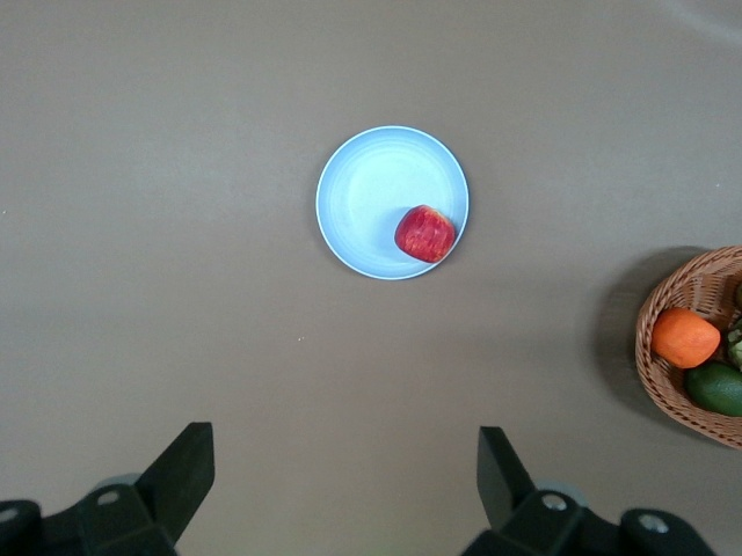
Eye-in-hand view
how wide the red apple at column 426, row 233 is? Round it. I'd say 7 centimetres.
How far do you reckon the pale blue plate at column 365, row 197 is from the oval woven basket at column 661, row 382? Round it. ~47 centimetres
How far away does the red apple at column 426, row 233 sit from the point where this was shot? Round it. 56 centimetres, roughly.
